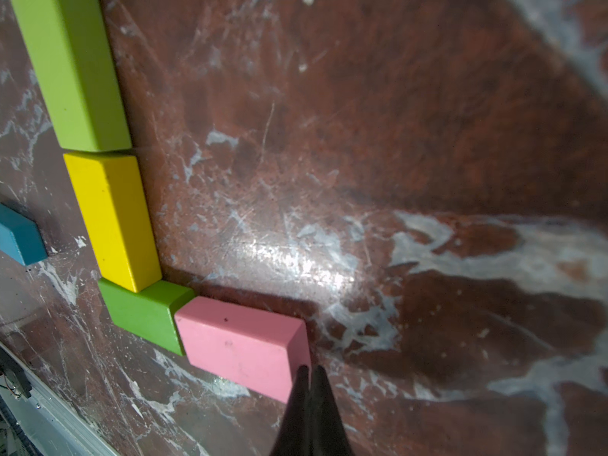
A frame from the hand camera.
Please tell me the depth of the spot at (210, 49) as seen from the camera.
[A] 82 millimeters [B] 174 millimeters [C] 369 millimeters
[A] 82 millimeters
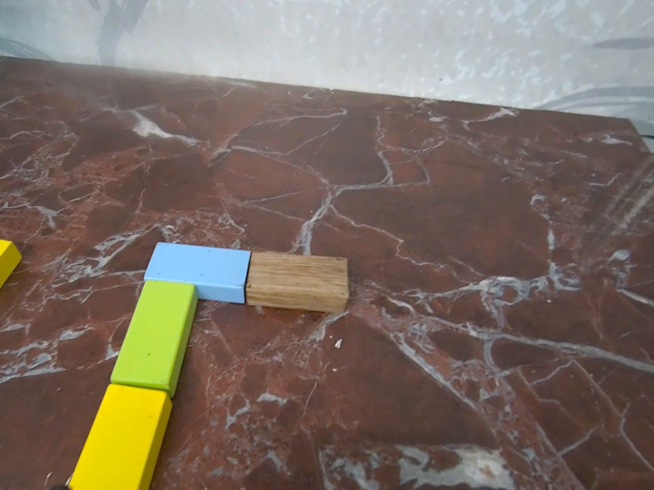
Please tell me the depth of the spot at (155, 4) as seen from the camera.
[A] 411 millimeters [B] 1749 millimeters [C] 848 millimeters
[A] 411 millimeters
